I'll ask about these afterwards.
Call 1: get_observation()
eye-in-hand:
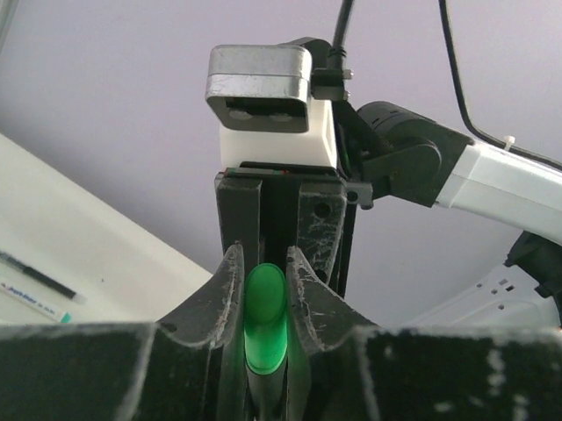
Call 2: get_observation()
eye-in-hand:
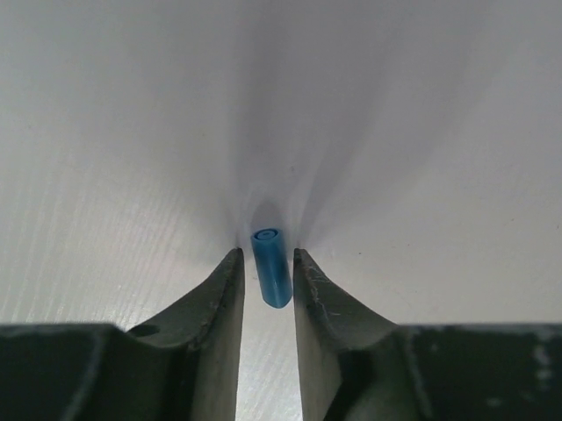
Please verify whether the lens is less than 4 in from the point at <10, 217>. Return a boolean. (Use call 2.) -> False
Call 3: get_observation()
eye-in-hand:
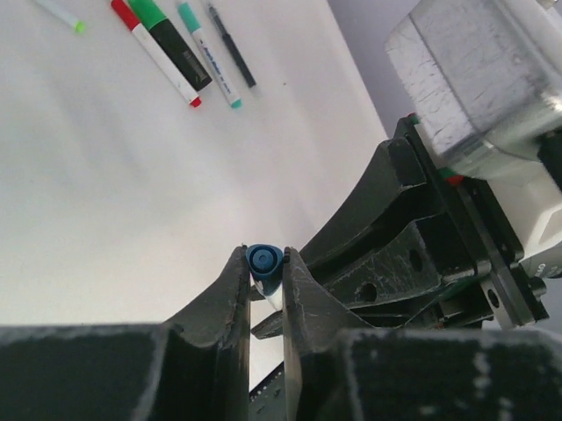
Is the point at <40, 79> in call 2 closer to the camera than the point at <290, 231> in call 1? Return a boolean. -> True
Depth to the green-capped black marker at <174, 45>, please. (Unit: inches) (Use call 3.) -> 14.4 in
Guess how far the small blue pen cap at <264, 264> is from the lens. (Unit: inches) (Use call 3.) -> 5.1 in
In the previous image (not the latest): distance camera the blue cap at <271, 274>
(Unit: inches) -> 5.8 in
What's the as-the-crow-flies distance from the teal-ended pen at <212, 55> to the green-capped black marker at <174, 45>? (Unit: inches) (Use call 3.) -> 1.7 in
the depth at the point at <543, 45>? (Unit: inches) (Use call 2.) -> 5.3 in
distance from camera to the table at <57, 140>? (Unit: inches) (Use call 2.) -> 5.0 in
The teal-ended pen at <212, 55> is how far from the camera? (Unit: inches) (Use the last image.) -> 15.6 in
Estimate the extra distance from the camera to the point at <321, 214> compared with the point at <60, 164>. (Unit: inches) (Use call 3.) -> 6.7 in
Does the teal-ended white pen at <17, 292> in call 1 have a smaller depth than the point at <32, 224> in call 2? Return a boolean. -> False
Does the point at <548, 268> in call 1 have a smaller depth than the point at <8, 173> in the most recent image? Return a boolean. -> False
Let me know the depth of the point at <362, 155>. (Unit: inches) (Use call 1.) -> 10.1 in
